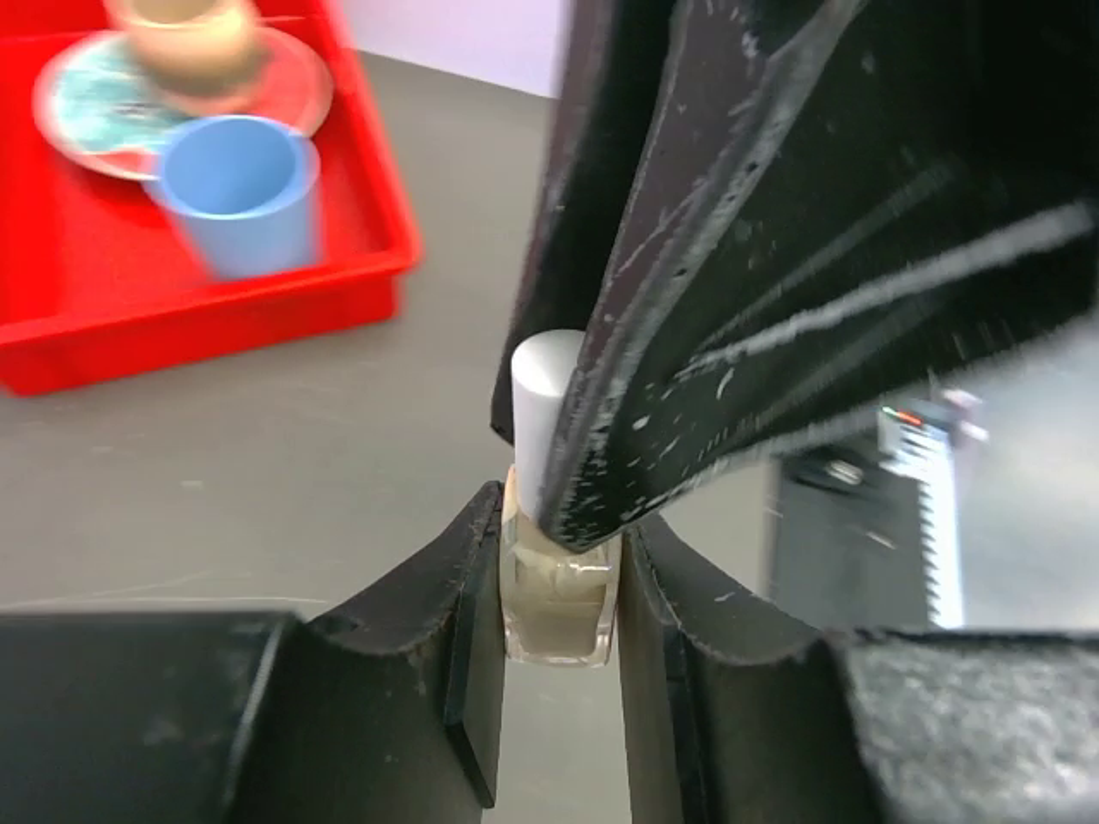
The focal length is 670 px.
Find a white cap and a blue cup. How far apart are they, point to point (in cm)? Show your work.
White cap: pixel (543, 361), depth ≈ 9.4 cm
Blue cup: pixel (234, 181), depth ≈ 43.2 cm
Offset across the image ≈ 25.3 cm
Depth offset = 43.2 - 9.4 = 33.8 cm
Distance = sqrt(offset across the image^2 + depth offset^2) = sqrt(25.3^2 + 33.8^2) = 42.2 cm
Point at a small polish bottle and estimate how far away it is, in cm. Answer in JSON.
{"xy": [558, 593], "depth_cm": 10.8}
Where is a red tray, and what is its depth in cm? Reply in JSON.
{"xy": [90, 333], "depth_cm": 39.4}
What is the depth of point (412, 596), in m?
0.09
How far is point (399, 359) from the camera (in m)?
0.49
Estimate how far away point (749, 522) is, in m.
0.46
